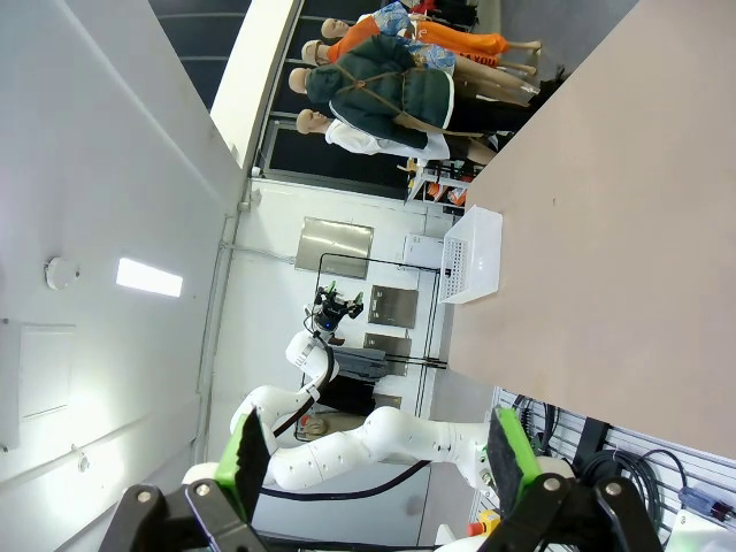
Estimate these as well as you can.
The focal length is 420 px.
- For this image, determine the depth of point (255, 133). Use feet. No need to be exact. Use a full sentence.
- The z-distance from the camera to point (255, 133) is 14 ft.
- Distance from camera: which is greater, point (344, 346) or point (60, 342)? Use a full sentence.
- Out of point (344, 346) and point (60, 342), the one further from the camera is point (344, 346).
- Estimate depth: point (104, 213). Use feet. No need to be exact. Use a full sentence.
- Point (104, 213) has a depth from the camera of 6 ft.
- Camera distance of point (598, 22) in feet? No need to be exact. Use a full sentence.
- Relative to the camera, point (598, 22) sits at a depth of 6 ft.
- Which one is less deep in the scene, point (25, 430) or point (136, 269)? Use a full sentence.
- Between point (25, 430) and point (136, 269), the one closer to the camera is point (25, 430).
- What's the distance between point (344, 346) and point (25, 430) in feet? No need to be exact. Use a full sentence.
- The actual distance between point (344, 346) and point (25, 430) is close to 10 ft.
